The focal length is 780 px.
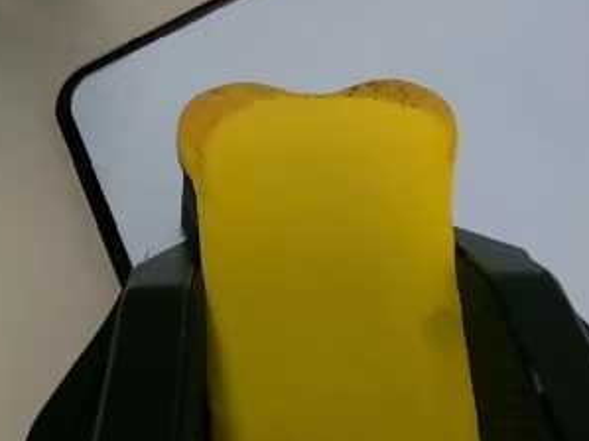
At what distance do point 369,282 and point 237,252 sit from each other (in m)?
0.015

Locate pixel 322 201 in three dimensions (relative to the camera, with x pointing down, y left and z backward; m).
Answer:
(-0.002, -0.003, -0.090)

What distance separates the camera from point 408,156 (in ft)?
0.308

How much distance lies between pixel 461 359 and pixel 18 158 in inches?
6.43

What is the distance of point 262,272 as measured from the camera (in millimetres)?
86

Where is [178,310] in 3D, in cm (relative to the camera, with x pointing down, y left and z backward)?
(0.9, 1.2, -8.1)

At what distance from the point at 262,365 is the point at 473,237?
0.034 m

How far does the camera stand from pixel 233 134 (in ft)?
0.302

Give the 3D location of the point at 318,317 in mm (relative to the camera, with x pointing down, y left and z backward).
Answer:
(10, -2, -84)

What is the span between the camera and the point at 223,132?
9.2cm

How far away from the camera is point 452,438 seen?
8.2cm

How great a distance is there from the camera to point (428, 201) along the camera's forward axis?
0.304 ft

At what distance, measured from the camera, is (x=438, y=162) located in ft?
0.313

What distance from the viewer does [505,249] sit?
0.095 metres

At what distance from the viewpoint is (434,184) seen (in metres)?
0.094
